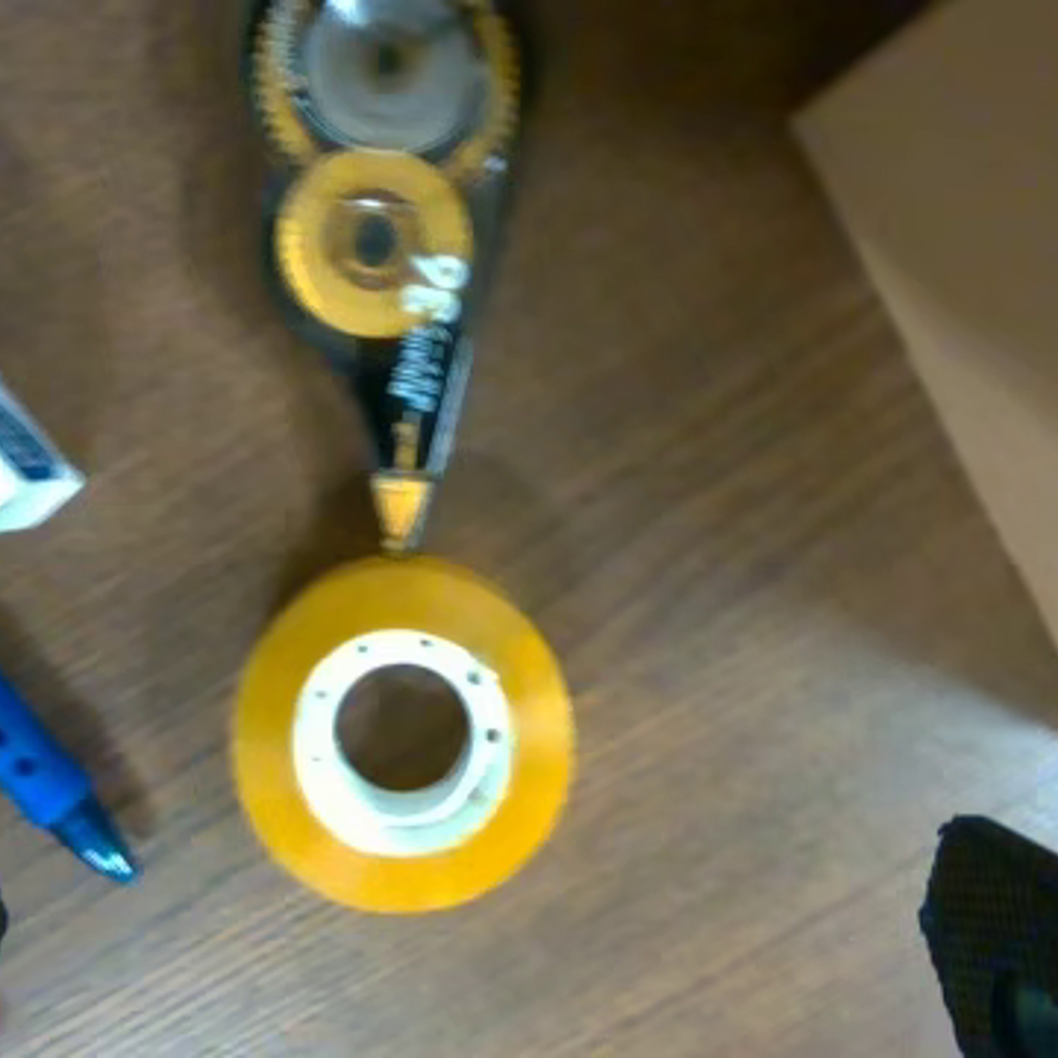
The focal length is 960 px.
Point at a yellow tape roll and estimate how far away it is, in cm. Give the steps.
Position in the image: (409, 850)
Opposite edges: (402, 559), (402, 912)
Apparent size = 912 - 559 = 353 px
Physical size ≈ 5.7 cm
Distance from the camera = focal length · physical size / apparent size = 960 · 5.7 / 353 = 15.5 cm
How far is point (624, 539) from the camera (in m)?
0.17
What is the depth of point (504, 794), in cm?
15.1
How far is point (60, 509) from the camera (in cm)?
16.1
